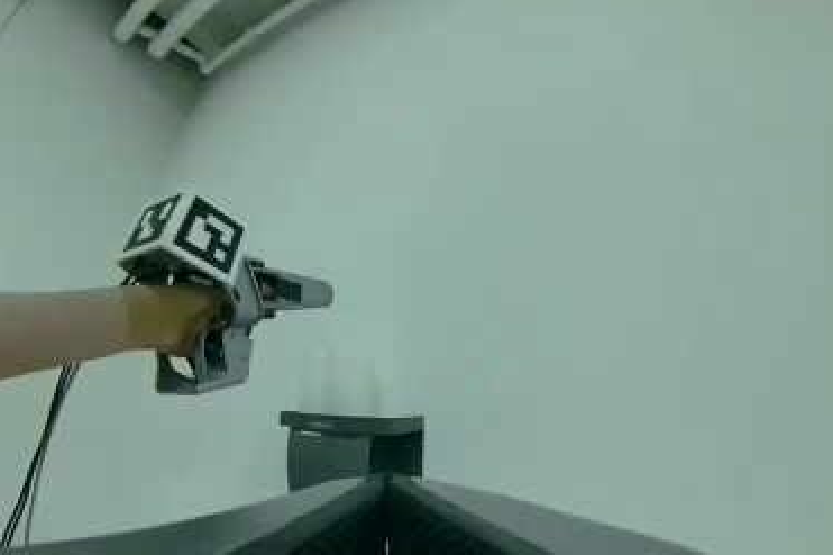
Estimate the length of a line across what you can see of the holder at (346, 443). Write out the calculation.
Real span: about 17.2 cm
Opposite edges: (288, 451), (423, 451)
Span in the image = 423 - 288 = 135 px
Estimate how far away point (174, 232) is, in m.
0.218
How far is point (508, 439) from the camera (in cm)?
38.2
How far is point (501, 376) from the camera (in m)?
0.405
